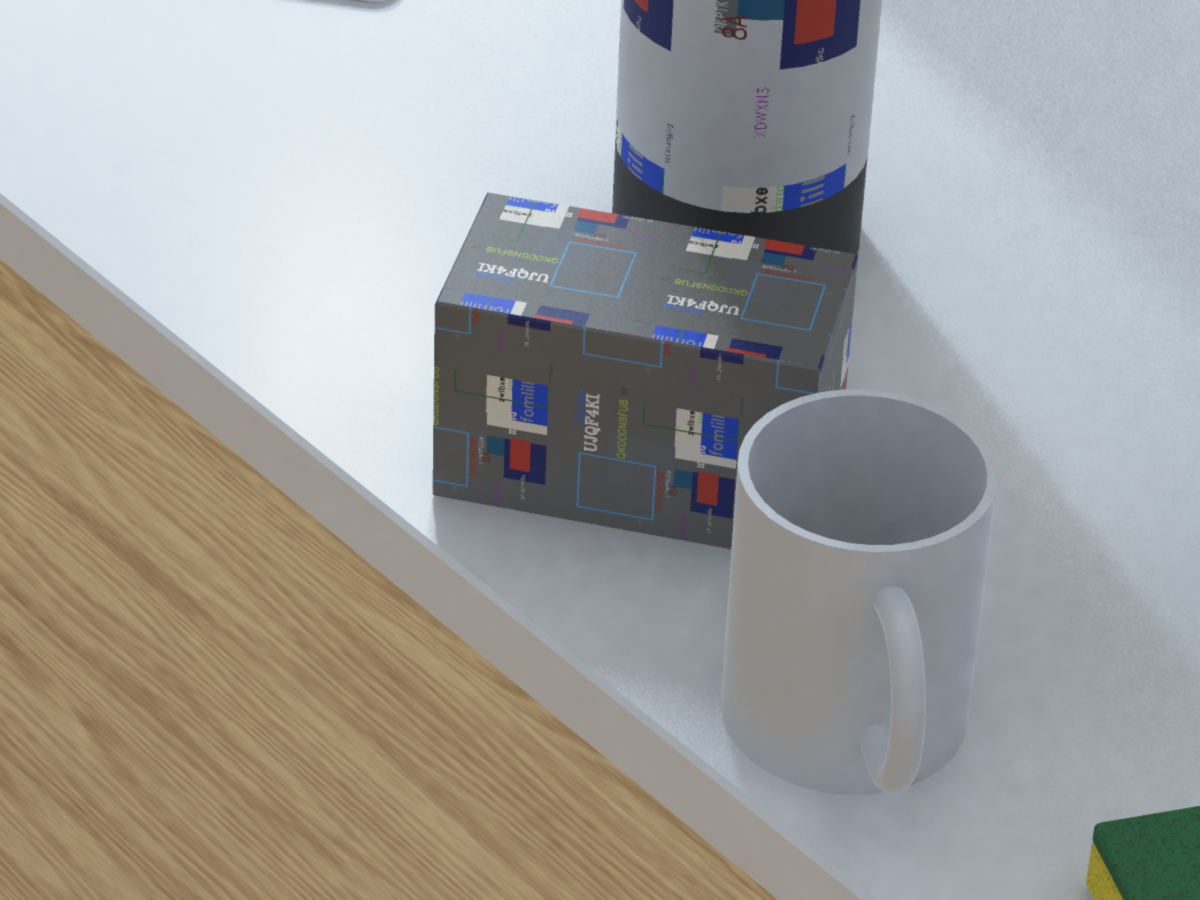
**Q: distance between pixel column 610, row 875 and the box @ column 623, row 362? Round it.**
approx. 0.9 m

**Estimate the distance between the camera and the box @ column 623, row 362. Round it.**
approx. 1.2 m

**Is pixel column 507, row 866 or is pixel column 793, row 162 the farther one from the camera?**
pixel column 507, row 866

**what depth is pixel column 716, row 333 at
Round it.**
approx. 1.2 m

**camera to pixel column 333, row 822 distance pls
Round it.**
approx. 2.2 m

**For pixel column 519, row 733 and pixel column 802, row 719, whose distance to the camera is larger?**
pixel column 519, row 733

